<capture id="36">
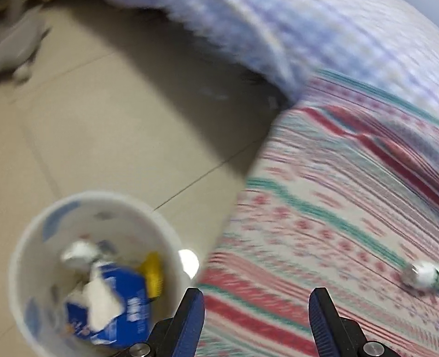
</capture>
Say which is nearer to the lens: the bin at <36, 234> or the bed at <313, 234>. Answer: The bin.
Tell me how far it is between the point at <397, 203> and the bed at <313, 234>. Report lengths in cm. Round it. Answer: About 15 centimeters.
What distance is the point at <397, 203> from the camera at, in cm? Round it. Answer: About 32 centimeters.
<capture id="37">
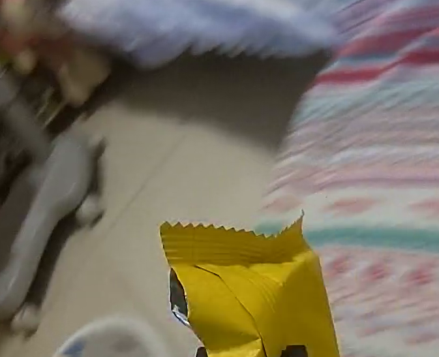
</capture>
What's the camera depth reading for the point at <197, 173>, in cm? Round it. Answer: About 88 centimeters.
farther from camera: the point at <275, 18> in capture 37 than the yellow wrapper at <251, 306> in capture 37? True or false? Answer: True.
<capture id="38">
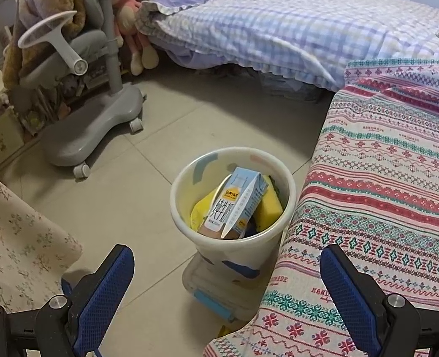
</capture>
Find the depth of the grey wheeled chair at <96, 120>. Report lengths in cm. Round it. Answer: About 91 centimeters.
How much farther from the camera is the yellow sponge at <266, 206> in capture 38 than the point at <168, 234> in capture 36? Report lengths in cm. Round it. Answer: 9 centimeters.
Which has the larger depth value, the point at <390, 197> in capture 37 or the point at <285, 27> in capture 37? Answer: The point at <285, 27> in capture 37.
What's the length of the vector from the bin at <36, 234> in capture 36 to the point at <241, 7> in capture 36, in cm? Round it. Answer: About 49 centimeters.
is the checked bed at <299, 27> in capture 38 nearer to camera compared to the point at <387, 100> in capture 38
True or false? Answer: False.
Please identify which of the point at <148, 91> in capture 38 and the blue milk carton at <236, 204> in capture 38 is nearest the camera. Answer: The blue milk carton at <236, 204> in capture 38.
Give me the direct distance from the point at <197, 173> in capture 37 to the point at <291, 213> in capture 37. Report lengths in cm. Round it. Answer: About 60 centimeters.
